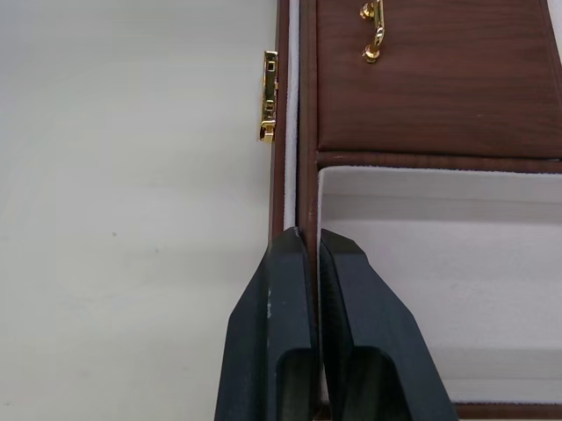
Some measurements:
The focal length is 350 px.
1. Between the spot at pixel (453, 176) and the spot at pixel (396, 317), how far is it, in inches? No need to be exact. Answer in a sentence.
The estimated distance from the spot at pixel (453, 176) to the spot at pixel (396, 317) is 2 inches.
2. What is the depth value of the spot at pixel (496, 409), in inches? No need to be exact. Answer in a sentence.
The camera is separated from the spot at pixel (496, 409) by 3 inches.
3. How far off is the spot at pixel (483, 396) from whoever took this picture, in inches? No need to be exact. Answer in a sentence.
Measured from the camera, the spot at pixel (483, 396) is 4 inches away.
